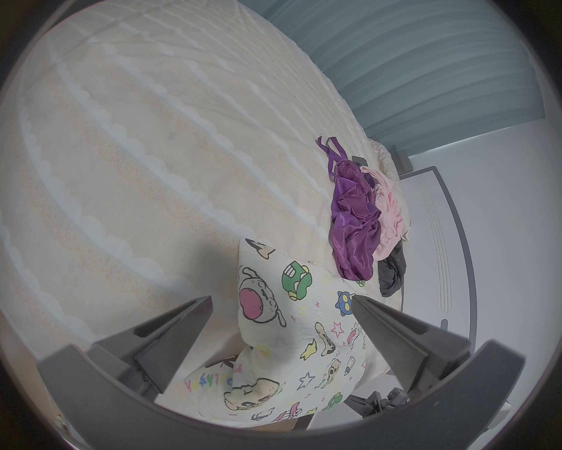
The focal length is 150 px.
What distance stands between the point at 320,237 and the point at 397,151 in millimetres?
1712

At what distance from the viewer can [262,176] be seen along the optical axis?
194 millimetres

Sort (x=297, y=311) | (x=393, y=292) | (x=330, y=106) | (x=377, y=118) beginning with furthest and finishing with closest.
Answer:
(x=377, y=118) > (x=330, y=106) > (x=393, y=292) > (x=297, y=311)

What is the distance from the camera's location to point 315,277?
0.194 metres

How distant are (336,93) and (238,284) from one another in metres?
1.106

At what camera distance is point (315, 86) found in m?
0.478

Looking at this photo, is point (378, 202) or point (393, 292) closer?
point (378, 202)

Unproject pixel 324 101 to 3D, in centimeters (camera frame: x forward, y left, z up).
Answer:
(48.0, -17.0, 48.3)

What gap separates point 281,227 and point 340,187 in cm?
21.6

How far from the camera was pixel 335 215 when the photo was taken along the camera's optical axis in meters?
0.286

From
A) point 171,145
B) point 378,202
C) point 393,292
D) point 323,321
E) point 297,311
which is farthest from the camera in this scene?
point 393,292

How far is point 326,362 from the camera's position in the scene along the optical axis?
134 millimetres

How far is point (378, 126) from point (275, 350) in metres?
1.720

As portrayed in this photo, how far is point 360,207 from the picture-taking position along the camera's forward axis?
0.287m

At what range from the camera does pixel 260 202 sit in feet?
0.602

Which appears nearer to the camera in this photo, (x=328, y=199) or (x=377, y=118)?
(x=328, y=199)

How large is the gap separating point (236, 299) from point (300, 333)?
0.230 ft

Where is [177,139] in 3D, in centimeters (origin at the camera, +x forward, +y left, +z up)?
(12.6, 10.7, 8.9)

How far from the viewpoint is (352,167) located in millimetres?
346

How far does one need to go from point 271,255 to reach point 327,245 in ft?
0.451

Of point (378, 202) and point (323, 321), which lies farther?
point (378, 202)

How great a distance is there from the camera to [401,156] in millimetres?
1194

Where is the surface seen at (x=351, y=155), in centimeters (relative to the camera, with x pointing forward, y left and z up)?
(49.7, -25.9, 25.5)
